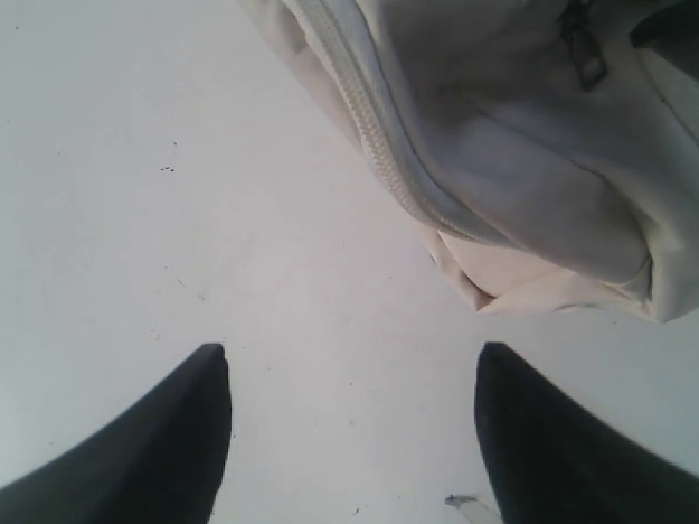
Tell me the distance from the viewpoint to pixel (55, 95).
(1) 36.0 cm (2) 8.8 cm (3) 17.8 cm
1
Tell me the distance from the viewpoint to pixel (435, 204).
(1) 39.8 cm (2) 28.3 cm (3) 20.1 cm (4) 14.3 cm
3
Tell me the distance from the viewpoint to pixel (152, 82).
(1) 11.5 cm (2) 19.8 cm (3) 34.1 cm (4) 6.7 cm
3
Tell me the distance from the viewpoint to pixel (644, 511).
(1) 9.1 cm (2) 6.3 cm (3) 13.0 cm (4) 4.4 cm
2
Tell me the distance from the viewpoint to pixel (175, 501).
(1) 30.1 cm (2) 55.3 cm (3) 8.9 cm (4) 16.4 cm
3
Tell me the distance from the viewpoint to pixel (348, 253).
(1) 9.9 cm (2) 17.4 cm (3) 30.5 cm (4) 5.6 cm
3
